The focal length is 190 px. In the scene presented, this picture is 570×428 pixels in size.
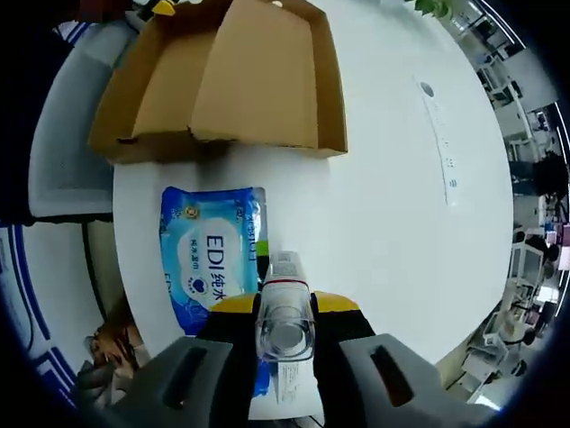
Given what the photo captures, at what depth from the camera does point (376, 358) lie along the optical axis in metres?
0.044

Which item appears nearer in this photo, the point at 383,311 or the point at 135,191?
the point at 135,191

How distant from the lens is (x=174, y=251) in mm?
183

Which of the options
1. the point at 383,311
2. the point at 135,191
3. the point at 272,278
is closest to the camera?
the point at 272,278

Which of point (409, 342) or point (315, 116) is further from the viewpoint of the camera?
point (409, 342)

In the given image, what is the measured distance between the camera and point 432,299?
257 millimetres

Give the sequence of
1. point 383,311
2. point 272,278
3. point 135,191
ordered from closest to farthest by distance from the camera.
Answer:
1. point 272,278
2. point 135,191
3. point 383,311

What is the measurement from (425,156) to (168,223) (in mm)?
396

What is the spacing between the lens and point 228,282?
188mm

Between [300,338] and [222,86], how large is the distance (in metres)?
0.200

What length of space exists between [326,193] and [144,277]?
11.16 inches

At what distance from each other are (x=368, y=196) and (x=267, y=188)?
135 mm

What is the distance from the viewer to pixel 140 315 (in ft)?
0.675

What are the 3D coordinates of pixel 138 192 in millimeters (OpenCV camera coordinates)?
(-208, -30, 209)

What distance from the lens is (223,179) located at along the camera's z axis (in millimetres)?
221

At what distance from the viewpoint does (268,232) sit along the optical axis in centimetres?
22.7

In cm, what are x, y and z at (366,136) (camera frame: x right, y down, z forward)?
(11.7, -11.2, 24.1)

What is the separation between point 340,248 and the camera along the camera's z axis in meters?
0.236

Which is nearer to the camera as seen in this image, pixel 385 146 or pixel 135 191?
pixel 135 191

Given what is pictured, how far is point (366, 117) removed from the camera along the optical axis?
241mm

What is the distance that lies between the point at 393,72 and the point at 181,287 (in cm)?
50.1

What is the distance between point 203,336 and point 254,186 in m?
0.184

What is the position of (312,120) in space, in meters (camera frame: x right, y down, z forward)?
(0.033, -0.115, 0.212)
